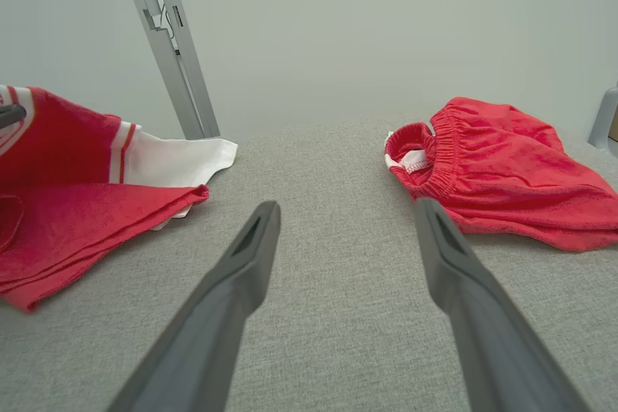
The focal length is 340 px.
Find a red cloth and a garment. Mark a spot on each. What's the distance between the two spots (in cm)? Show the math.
Red cloth: at (499, 174), depth: about 24.2 cm
Garment: at (12, 217), depth: about 24.6 cm
Difference in the image plane: about 36.0 cm
Depth difference = 24.6 - 24.2 = 0.4 cm
Straight-line distance = sqrt(difference in the image plane^2 + depth difference^2) = sqrt(36.0^2 + 0.4^2) = 36.0 cm
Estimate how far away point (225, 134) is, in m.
0.75
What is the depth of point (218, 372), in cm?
6.3
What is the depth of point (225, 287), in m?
0.08
